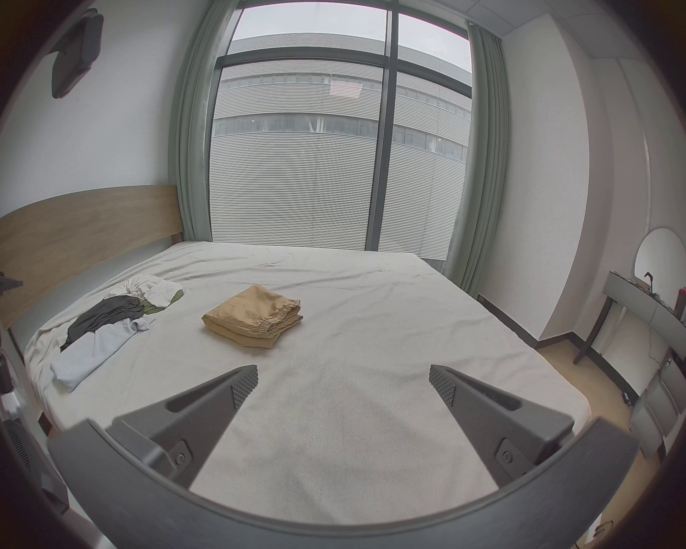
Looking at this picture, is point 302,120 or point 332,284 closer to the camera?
point 332,284

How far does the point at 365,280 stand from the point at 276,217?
961mm

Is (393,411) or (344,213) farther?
(344,213)

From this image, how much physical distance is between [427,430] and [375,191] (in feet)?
4.672

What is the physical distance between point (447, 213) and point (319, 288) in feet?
4.406

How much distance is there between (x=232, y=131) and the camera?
110.2 cm

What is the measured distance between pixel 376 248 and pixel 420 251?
417mm

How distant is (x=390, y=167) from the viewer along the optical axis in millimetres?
1265

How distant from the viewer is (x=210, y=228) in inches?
51.09

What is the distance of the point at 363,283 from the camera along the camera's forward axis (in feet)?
2.745

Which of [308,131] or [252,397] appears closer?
[252,397]

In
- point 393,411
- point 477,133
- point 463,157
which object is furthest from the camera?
point 463,157

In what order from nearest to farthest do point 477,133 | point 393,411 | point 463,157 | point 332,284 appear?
point 393,411 < point 332,284 < point 477,133 < point 463,157

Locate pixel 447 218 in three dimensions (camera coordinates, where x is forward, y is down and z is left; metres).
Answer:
(1.438, -0.494, -0.913)

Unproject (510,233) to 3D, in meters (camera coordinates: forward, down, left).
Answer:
(1.175, -0.348, -1.393)

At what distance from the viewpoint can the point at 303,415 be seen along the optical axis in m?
0.282

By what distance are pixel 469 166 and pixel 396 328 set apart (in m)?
1.480

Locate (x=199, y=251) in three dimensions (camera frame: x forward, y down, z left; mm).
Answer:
(1032, -158, 948)

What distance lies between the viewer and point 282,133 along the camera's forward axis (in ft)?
3.826

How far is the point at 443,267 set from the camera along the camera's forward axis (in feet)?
4.984

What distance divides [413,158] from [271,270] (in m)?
1.326

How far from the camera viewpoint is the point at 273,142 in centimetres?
118.5

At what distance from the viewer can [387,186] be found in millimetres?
1317
